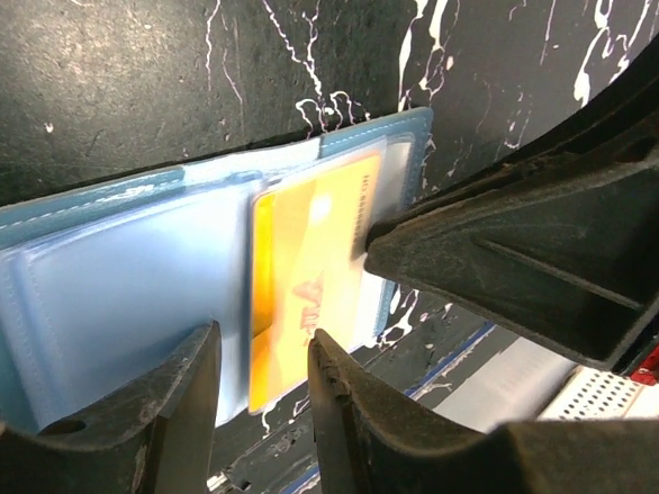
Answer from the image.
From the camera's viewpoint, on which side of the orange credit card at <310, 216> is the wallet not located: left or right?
Right.
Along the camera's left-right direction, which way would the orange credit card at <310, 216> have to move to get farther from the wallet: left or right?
Right.
